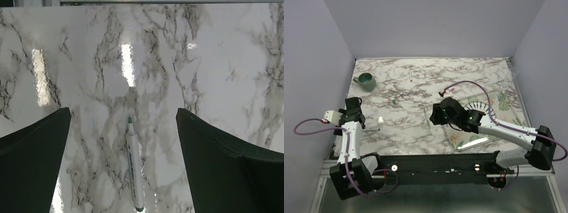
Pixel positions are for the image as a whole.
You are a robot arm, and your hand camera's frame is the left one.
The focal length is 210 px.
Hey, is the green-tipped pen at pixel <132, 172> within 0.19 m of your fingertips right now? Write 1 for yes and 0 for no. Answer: 1
